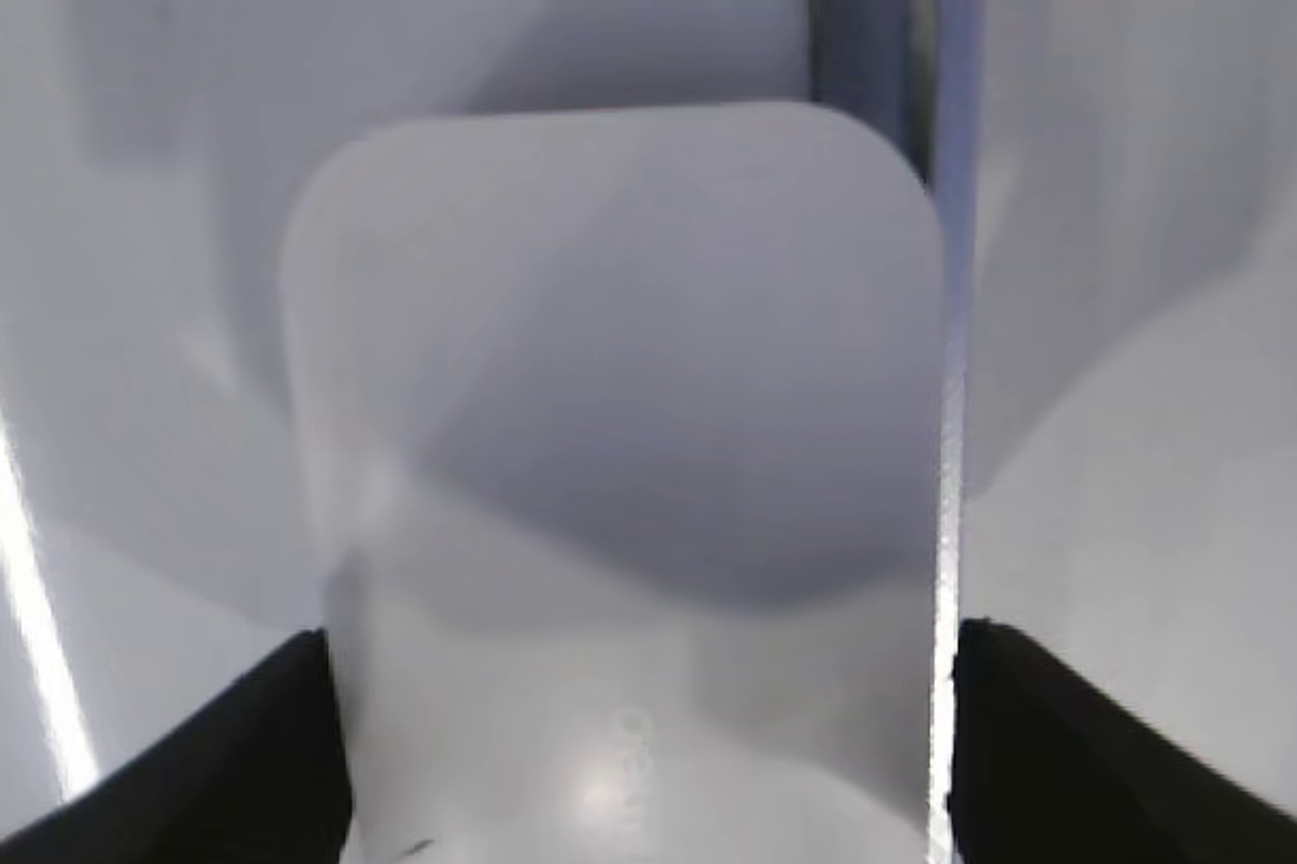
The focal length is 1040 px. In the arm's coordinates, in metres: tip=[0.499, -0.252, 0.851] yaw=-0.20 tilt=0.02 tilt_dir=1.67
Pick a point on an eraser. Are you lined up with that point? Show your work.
Eraser: pixel (621, 491)
Where the gripper would land: (647, 692)
Gap right in the picture ≈ -0.003 m
Gap up in the picture ≈ 0.028 m
Picture right, in the arm's axes = (cos(yaw), sin(yaw)) = (cos(-0.20), sin(-0.20)) = (0.980, -0.199)
Picture up, in the arm's axes = (-sin(yaw), cos(yaw)) = (0.199, 0.980)
Move = gap right × picture right + gap up × picture up = -0.003 × (0.980, -0.199) + 0.028 × (0.199, 0.980) = (0.003, 0.028) m
Goal = tip + move = (0.499, -0.252) + (0.003, 0.028) = (0.502, -0.224) m
Length of the move = √(0.003² + 0.028²) = 0.028 m
Lined up (within 0.02 m)? 0.028 ≥ 0.02, so no
